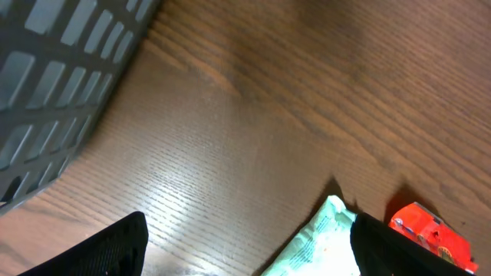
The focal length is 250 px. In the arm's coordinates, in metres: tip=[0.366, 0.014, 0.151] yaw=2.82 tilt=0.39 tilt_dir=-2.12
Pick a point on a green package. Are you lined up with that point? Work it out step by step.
Green package: at (317, 252)
Spot straight below the gripper: (231, 158)
Gap right in the picture ≈ 0.087 m
Gap up in the picture ≈ -0.091 m
Picture right, in the arm's axes = (cos(yaw), sin(yaw)) = (cos(2.82), sin(2.82)) = (-0.949, 0.316)
Picture up, in the arm's axes = (-sin(yaw), cos(yaw)) = (-0.316, -0.949)
Move = gap right · picture right + gap up · picture up = 0.087 · (-0.949, 0.316) + (-0.091) · (-0.316, -0.949) = (-0.054, 0.114) m
New position = tip + move = (0.366, 0.014) + (-0.054, 0.114) = (0.312, 0.128) m
Length of the move = √((-0.054)² + 0.114²) = 0.126 m
Lined up (within 0.02 m)? 0.126 ≥ 0.02, so no
